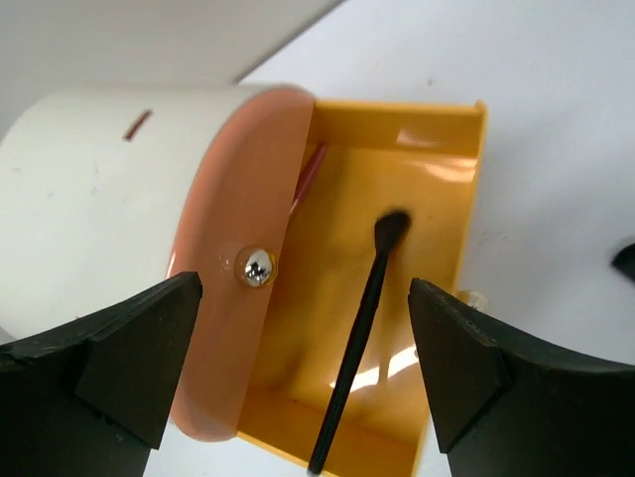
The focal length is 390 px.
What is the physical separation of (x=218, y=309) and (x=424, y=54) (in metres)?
0.342

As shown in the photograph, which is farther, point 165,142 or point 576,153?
point 576,153

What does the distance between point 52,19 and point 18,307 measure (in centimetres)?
25.4

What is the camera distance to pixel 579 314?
32.4cm

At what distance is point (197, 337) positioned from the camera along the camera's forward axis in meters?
0.200

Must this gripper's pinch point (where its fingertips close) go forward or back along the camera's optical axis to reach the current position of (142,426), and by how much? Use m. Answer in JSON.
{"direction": "back", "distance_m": 0.044}

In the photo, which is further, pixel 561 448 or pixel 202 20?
pixel 202 20

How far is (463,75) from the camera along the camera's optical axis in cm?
38.4

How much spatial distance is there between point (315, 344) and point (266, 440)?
0.257 ft

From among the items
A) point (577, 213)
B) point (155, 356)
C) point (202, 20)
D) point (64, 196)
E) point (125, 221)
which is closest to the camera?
point (155, 356)

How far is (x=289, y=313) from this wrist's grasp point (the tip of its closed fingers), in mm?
158

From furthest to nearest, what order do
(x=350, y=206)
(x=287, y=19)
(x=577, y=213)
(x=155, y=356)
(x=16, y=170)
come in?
(x=287, y=19), (x=577, y=213), (x=350, y=206), (x=16, y=170), (x=155, y=356)

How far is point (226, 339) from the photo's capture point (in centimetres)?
22.0

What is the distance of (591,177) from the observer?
13.11 inches

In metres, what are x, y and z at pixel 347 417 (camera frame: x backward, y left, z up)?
(-0.279, -0.022, -0.126)

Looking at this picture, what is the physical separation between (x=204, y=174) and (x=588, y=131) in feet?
1.105

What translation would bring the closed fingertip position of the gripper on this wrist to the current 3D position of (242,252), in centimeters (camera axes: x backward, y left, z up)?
(-6.1, 3.4, 1.1)

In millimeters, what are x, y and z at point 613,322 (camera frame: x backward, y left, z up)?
(-315, -242, -66)

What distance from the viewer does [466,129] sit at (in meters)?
0.222

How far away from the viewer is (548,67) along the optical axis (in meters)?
0.356

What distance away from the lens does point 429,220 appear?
0.890ft

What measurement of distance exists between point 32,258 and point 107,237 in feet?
0.205

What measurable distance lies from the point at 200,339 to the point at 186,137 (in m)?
0.102

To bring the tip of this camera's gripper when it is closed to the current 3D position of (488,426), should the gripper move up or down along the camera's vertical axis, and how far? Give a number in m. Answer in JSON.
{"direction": "down", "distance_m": 0.022}

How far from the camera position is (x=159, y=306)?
116 millimetres

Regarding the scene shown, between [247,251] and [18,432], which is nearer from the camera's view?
[18,432]

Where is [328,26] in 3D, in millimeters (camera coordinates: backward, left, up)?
(-447, -13, 249)
